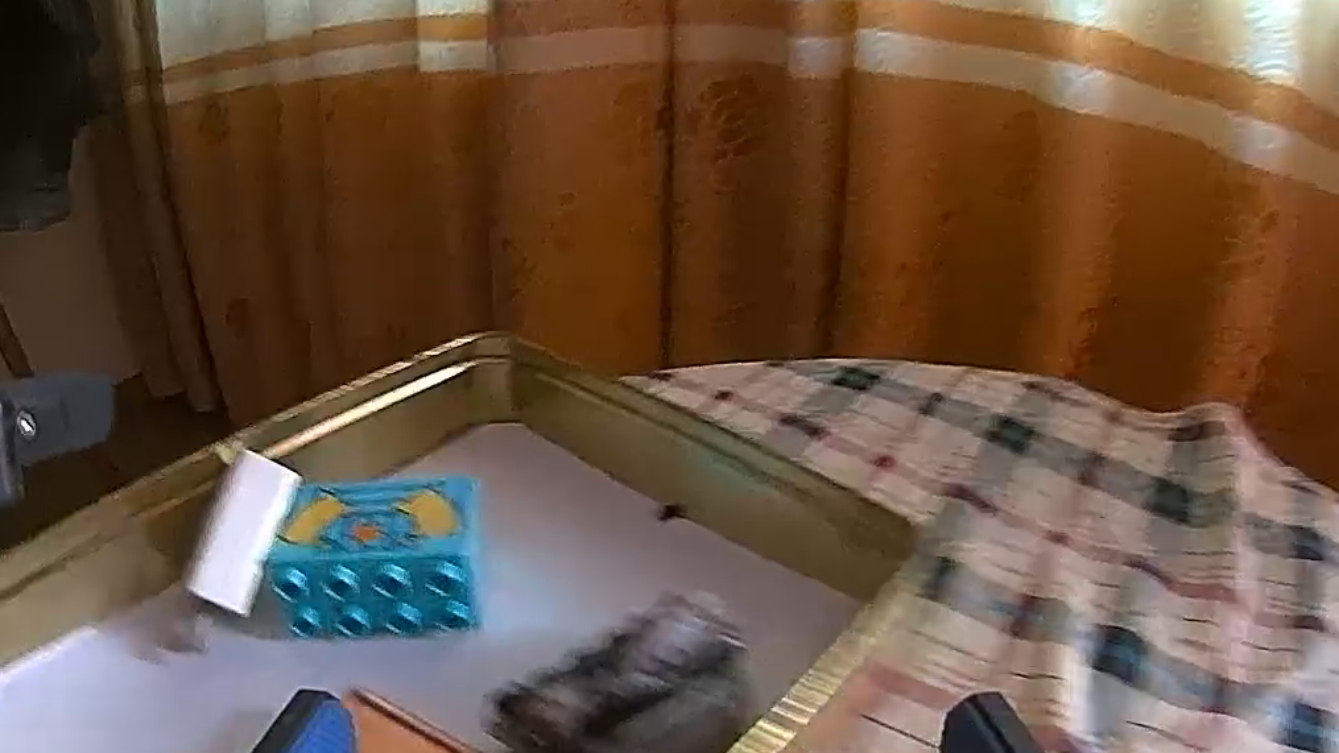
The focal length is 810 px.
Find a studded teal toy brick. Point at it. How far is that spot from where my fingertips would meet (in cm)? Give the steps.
Where the fingertips would meet: at (652, 700), depth ≈ 12.9 cm
Studded teal toy brick: at (368, 559), depth ≈ 22.3 cm
Forward = object depth − fingertip depth = 22.3 − 12.9 = 9.4 cm
Right of the fingertips ≈ -8.1 cm
Down from the fingertips ≈ -1.3 cm
Straight-line distance = √(forward² + right² + down²) = √(9.4² + (-8.1)² + (-1.3)²) = 12.5 cm
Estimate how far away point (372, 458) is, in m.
0.296
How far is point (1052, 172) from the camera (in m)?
0.518
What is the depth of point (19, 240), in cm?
116.1
